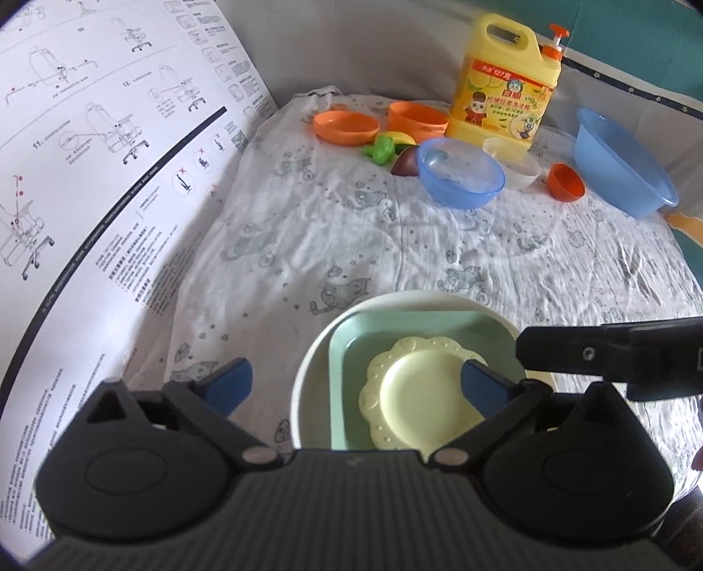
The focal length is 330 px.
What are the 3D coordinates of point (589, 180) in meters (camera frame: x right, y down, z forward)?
(0.440, -0.188, 0.472)

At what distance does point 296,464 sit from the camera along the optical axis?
0.057m

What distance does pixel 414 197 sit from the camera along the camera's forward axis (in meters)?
0.357

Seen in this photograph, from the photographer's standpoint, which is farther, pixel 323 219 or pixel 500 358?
pixel 323 219

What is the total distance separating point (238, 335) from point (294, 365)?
4.8 cm

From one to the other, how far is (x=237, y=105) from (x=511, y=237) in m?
0.441

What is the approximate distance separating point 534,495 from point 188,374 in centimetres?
22.0

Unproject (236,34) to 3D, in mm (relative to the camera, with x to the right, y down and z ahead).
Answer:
(-239, -499, 486)

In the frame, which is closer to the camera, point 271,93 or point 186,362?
point 186,362

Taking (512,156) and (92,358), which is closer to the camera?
(92,358)

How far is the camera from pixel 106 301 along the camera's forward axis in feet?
0.702

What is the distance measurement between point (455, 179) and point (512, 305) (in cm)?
19.4

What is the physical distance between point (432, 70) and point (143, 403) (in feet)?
2.140

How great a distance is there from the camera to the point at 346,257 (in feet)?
0.945

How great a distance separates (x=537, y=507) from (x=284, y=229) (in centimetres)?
29.4

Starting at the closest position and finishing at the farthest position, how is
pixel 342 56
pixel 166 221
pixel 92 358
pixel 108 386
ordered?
pixel 108 386, pixel 92 358, pixel 166 221, pixel 342 56

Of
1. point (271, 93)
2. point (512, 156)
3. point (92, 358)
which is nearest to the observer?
point (92, 358)

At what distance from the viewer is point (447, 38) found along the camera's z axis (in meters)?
0.461

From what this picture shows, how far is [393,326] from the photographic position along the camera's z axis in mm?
235

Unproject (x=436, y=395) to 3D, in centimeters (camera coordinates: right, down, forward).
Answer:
(5.6, 7.7, 20.6)

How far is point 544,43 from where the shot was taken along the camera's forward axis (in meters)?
0.428

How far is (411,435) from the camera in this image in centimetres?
18.5

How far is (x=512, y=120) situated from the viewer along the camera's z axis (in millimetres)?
419
